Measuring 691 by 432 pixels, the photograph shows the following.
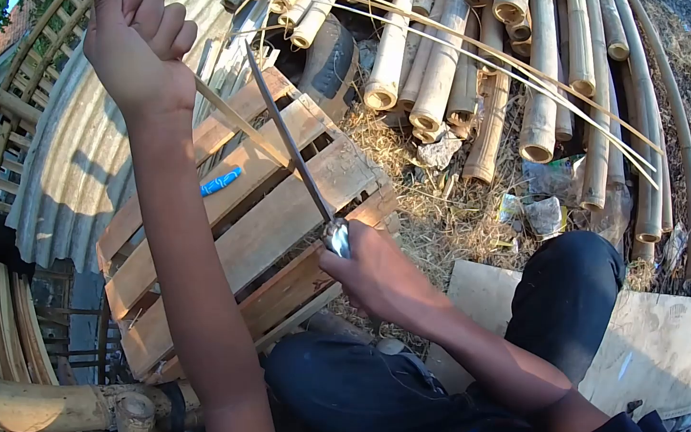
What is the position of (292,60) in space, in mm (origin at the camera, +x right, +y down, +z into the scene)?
(-208, -573, 974)

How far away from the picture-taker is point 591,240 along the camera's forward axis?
28.1 cm

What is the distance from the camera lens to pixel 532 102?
50.1 cm

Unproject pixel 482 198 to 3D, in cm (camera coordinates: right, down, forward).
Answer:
(36.0, -4.2, 71.2)

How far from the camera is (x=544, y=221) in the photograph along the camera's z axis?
613 mm

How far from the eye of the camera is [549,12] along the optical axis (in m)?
0.53

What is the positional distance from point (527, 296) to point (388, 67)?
0.51 meters

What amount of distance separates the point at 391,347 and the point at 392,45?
0.72 meters

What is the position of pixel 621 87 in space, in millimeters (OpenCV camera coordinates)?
(947, -429, 590)

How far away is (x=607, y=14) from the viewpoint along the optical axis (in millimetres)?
538

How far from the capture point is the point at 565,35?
623mm

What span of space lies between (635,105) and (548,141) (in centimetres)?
52.2

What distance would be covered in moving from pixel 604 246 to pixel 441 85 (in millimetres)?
473

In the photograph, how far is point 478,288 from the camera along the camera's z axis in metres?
0.66

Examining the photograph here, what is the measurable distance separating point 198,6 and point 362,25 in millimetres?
638

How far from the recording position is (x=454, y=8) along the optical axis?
1.956ft

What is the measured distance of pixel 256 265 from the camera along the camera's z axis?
380 mm
